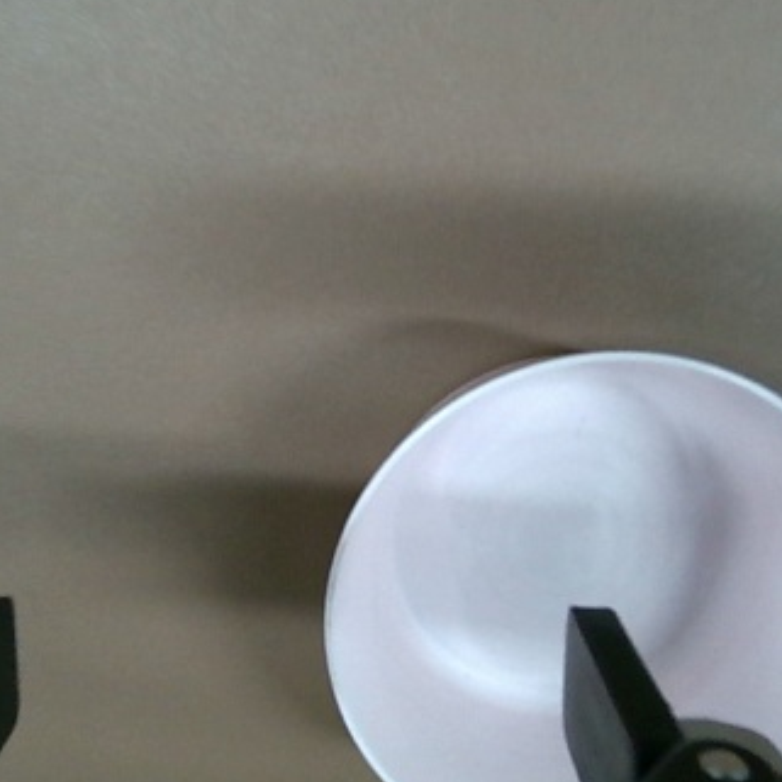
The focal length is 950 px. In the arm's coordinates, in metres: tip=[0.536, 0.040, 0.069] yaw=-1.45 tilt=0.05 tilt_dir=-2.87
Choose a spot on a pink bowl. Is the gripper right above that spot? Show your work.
Pink bowl: pixel (612, 585)
Where the gripper would land: (308, 506)
Gap right in the image ≈ 0.079 m
Gap up in the image ≈ -0.023 m
Image right, in the arm's axes = (cos(yaw), sin(yaw)) = (cos(-1.45), sin(-1.45)) = (0.121, -0.993)
Image up, in the arm's axes = (-sin(yaw), cos(yaw)) = (0.993, 0.121)
Move = gap right * image right + gap up * image up = 0.079 * (0.121, -0.993) + (-0.023) * (0.993, 0.121) = (-0.013, -0.081) m
Goal = tip + move = (0.536, 0.040) + (-0.013, -0.081) = (0.523, -0.041) m
Distance to move = sqrt((-0.013)^2 + (-0.081)^2) = 0.082 m
Lined up (within 0.02 m)? 0.082 >= 0.02, so no
